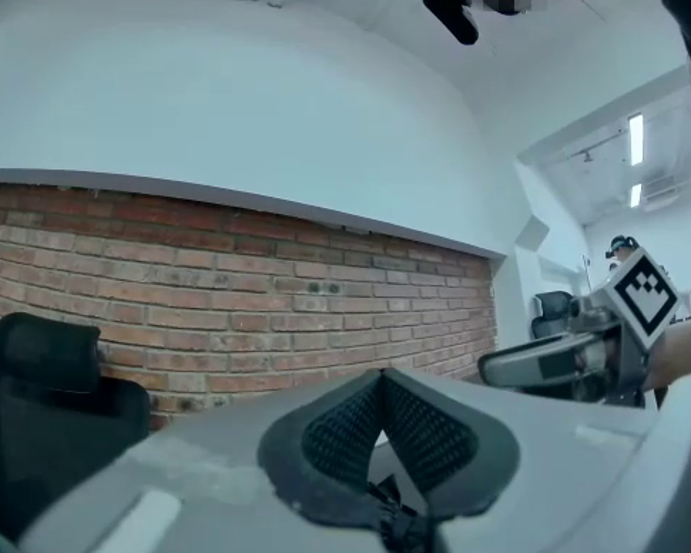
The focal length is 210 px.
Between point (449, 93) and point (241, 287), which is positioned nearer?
point (241, 287)

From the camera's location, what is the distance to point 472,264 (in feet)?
3.679

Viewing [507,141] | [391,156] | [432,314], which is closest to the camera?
[391,156]

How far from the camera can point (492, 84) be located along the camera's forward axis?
1198 mm

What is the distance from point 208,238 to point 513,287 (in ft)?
4.947

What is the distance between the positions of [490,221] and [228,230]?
4.325 ft

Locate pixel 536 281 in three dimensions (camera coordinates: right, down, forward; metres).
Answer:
(1.288, 0.061, 1.137)

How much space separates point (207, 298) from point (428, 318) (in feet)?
2.720

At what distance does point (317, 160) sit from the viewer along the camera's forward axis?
0.637 m

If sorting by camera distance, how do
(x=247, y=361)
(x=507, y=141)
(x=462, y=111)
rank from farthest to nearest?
(x=462, y=111)
(x=507, y=141)
(x=247, y=361)

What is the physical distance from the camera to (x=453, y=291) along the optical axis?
100.4 cm

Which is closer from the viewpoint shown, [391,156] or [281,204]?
[281,204]

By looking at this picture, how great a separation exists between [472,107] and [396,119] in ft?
4.192

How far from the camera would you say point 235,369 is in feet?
1.875

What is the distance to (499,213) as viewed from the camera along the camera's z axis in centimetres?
115.8

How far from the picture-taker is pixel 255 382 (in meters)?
0.587

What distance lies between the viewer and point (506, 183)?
112.2cm

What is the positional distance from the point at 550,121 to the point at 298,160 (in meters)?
1.716

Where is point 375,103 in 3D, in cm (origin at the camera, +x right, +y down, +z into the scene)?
(12.2, -81.2, 81.9)

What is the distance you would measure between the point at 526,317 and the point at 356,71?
164.3cm

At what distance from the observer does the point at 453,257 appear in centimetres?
105.3

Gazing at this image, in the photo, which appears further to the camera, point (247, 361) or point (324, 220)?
point (324, 220)

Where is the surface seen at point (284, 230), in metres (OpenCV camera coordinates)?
(-0.207, -0.152, 0.703)
